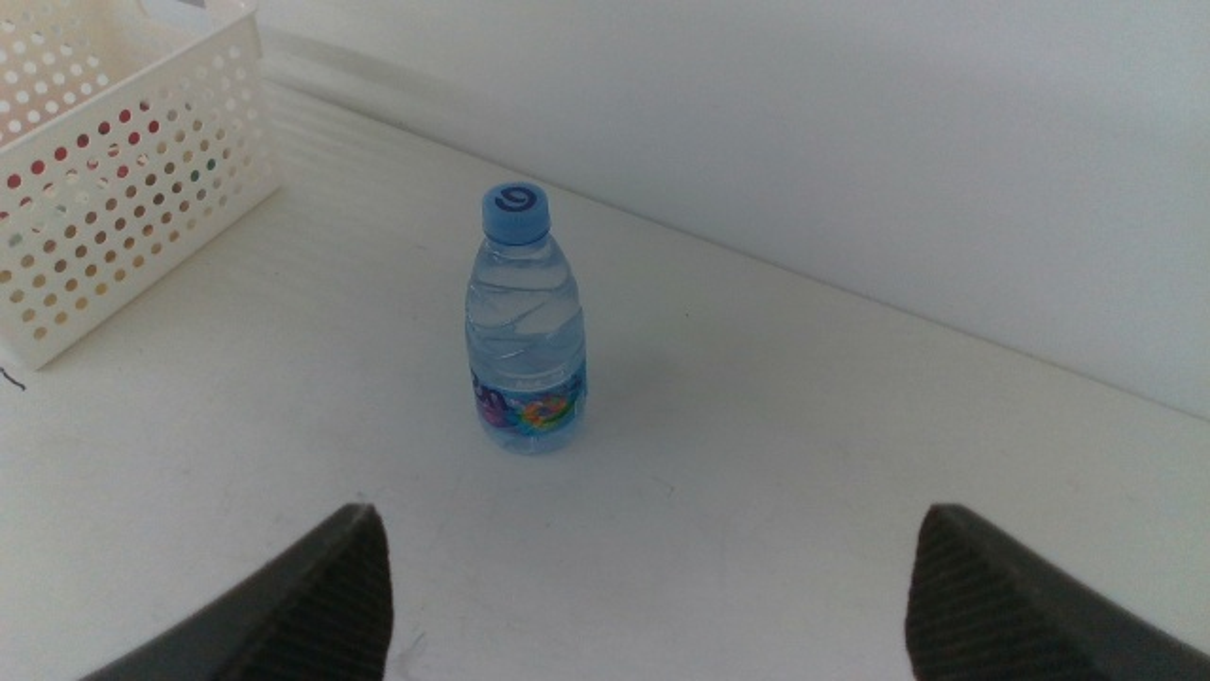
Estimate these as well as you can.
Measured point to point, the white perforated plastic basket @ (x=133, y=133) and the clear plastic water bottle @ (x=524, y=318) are 29.8 cm apart.
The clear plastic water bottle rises 16.4 cm from the table.
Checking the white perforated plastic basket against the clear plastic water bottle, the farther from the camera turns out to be the white perforated plastic basket.
